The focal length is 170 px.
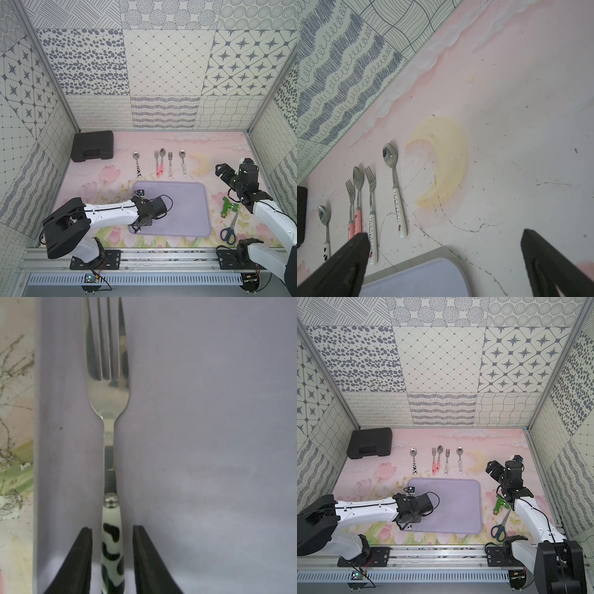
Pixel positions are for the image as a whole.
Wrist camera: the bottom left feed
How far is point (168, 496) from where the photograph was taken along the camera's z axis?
0.337 ft

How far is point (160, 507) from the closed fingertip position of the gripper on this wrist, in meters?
0.03

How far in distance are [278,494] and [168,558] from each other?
0.07m

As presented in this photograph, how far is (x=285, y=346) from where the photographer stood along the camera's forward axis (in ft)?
0.31

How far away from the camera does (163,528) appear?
10.5cm

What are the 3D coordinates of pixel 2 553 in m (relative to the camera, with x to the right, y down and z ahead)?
(-0.106, 0.075, 0.103)

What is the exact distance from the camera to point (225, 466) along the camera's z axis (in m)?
0.10

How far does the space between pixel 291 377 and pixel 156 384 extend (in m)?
0.07

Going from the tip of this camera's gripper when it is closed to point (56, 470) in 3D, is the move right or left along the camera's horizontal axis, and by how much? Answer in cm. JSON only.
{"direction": "left", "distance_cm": 3.7}

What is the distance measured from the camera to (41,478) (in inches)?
3.48

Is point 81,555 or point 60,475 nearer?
point 81,555

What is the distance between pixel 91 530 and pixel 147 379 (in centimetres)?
8.7

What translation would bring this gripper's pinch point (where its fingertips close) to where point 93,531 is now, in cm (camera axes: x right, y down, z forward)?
(-1.5, 0.3, 0.9)

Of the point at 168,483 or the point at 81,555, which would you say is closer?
the point at 81,555

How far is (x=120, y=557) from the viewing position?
3.77 inches

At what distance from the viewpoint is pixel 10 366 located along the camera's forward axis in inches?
3.41

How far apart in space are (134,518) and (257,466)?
0.240ft

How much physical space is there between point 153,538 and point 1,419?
0.392 ft

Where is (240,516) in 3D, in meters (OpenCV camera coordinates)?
(0.050, 0.037, 0.107)

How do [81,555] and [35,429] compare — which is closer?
[81,555]

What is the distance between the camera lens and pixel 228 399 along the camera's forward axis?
0.10 meters

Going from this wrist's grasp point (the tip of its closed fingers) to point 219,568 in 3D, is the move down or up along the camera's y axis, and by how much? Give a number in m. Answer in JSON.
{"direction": "down", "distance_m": 0.019}

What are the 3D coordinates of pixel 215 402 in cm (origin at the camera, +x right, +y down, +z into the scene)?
(3.4, -2.1, 9.7)

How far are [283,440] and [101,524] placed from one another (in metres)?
0.11

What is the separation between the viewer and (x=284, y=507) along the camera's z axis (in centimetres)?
10.8
